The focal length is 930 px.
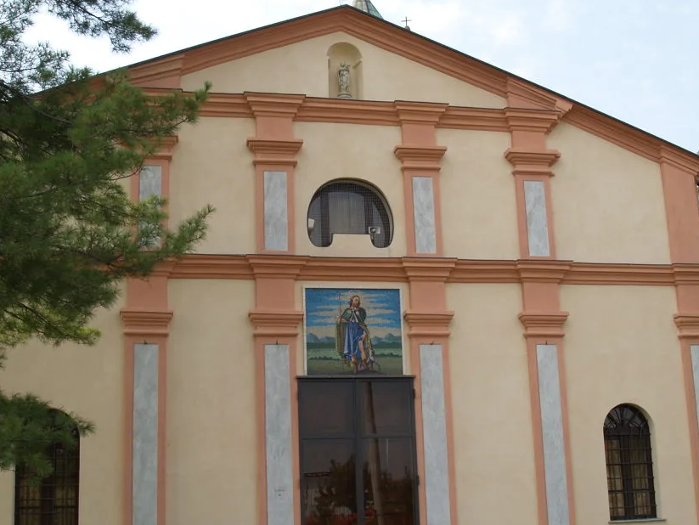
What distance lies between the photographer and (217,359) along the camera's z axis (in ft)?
45.7

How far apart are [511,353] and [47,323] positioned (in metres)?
8.41

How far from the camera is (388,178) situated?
15.3m

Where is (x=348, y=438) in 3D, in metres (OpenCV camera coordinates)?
(-0.01, 2.68, 14.01)

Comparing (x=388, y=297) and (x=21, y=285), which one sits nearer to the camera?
(x=21, y=285)

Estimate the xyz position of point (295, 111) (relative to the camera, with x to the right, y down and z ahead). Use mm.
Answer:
(-875, -2422, 15084)

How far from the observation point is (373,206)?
1535 centimetres

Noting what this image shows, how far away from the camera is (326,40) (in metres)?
15.9

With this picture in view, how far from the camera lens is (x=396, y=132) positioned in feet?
51.0

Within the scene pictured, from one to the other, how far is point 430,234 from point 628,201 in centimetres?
384

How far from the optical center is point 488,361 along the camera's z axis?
14845 mm

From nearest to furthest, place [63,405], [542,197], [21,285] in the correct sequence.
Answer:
[21,285] → [63,405] → [542,197]

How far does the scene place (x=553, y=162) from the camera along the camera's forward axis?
631 inches

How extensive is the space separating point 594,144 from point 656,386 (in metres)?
4.33

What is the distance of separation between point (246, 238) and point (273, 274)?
751 mm

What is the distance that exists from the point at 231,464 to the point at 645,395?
696 centimetres

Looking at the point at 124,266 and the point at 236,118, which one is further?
the point at 236,118

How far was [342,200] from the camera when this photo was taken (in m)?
15.2

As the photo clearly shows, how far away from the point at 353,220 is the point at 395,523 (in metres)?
4.86

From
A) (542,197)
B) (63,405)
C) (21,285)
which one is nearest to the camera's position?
(21,285)

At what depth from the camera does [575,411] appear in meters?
15.0

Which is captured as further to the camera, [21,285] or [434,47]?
[434,47]

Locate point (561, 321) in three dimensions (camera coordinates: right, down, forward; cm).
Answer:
(348, 97, 1516)
